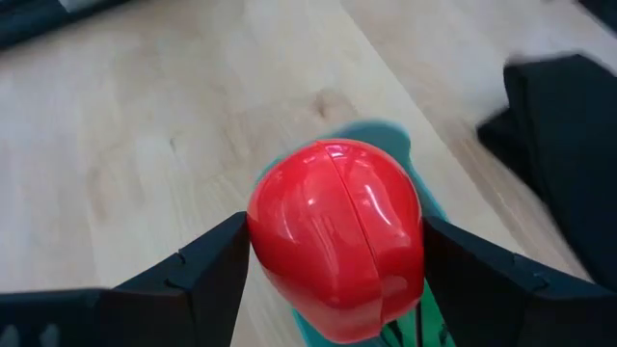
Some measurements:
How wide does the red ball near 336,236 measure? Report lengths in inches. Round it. 2 in
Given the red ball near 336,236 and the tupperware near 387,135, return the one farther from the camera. Farther: the tupperware
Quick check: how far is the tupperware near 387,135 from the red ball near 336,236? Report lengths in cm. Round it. About 18 cm, straight-line.
